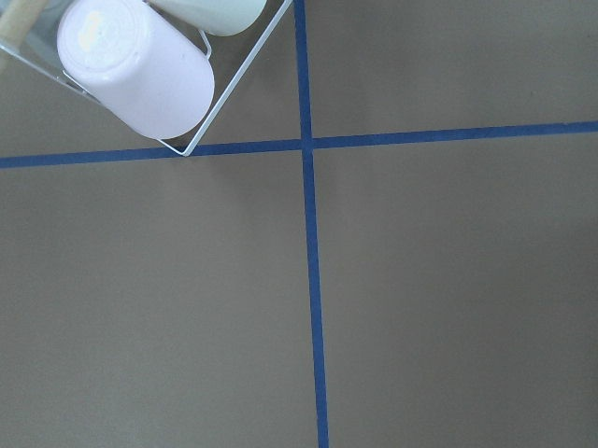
Depth reading at the spot at 79,338? [cm] Round it. Number only. Answer: 41
what depth is the spot at 47,185 at
[cm] Round it. Number only. Answer: 40
Camera-to-spot at 90,167 range? [cm] Round it. Number only. Answer: 40
please estimate depth for the spot at 85,395
[cm] Round it. Number only. Answer: 41
Depth to the spot at 590,21, please. [cm] Round it. Number only. Answer: 39
Along the viewing direction, how far away is the spot at 37,111? [cm] Round it. Number only. Answer: 40
Could you work out the distance between the spot at 37,111 and the spot at 202,200? [cm] Round it. Number only. Answer: 17
From this vantage point, how far off is the spot at 202,200? [cm] Round it. Number only. Answer: 40
